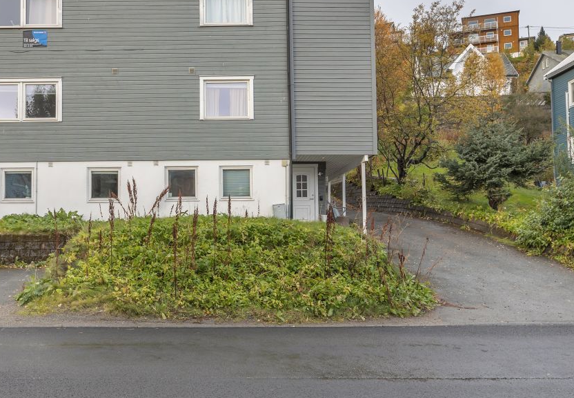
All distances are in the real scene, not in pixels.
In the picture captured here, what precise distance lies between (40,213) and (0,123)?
2.95 meters

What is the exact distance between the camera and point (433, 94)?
26.8 metres

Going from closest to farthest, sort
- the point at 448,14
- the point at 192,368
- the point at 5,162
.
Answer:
1. the point at 192,368
2. the point at 5,162
3. the point at 448,14

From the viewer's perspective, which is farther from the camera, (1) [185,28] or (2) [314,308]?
(1) [185,28]

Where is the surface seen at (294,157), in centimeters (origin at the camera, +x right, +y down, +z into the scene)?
(22, -123, 1616)

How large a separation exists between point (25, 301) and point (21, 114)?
9.04 meters

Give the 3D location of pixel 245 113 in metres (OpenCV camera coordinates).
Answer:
(-1.24, -2.56, 16.26)

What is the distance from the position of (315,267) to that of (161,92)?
8.88 meters

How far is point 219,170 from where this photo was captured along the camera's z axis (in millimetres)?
16079

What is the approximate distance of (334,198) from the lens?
93.0ft

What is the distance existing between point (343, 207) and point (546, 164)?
23.3 ft

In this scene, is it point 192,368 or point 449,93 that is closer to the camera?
point 192,368

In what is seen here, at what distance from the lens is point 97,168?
15.7 metres

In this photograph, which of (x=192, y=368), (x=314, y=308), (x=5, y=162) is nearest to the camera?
(x=192, y=368)

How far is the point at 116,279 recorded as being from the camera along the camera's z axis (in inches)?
344

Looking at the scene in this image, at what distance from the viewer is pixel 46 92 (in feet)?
51.8

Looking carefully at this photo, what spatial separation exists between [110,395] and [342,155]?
1250 cm

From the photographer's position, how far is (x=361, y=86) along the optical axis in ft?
53.6

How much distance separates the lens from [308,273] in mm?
9390

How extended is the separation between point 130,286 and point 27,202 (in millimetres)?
8670

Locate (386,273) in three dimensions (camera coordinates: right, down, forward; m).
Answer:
(1.68, 1.27, 9.54)

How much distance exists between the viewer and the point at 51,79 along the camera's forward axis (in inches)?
618
